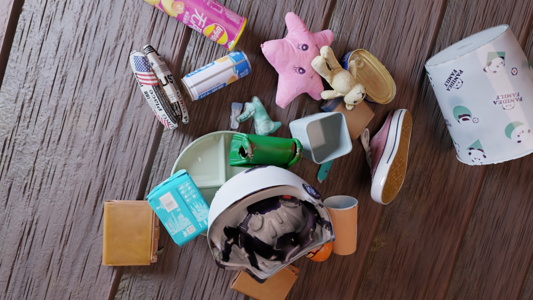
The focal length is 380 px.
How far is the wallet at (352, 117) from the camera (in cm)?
87.1
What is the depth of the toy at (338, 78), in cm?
79.4
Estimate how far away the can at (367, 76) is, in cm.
87.1
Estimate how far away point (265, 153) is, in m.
0.72
